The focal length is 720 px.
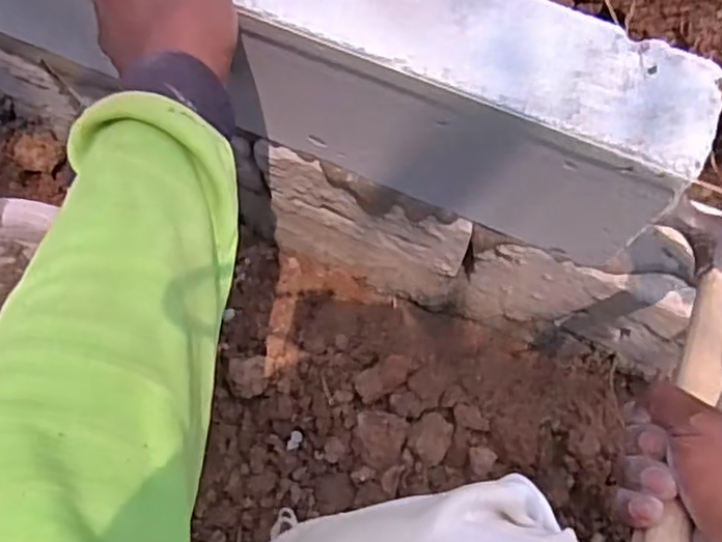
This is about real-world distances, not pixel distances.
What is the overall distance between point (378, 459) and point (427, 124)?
0.274 m

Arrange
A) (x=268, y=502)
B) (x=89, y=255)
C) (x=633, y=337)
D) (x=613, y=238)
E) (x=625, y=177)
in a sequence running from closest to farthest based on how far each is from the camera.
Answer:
(x=89, y=255) < (x=625, y=177) < (x=613, y=238) < (x=268, y=502) < (x=633, y=337)

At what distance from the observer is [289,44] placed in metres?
0.444

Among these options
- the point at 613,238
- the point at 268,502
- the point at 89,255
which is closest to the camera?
the point at 89,255

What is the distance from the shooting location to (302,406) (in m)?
0.603

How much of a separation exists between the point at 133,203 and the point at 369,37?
185mm

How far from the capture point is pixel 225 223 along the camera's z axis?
14.07 inches

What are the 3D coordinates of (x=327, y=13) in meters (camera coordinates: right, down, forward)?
(-0.020, -0.153, 0.430)

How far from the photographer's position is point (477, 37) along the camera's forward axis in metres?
0.419

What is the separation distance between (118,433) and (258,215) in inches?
20.43

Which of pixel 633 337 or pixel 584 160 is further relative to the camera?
pixel 633 337

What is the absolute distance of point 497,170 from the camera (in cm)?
49.8

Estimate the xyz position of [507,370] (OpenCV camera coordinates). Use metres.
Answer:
(0.135, 0.091, 0.661)

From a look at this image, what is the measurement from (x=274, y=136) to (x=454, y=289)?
0.248 meters

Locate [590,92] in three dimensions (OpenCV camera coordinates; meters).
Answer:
(0.130, -0.101, 0.407)

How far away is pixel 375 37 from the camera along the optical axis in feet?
1.384

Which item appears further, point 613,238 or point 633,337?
point 633,337

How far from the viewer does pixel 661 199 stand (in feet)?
1.382

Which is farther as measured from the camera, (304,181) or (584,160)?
(304,181)

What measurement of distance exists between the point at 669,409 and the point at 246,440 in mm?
357

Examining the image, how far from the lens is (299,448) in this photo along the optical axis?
1.955 feet

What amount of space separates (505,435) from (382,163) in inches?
9.53

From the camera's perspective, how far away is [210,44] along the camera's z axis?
1.247 ft
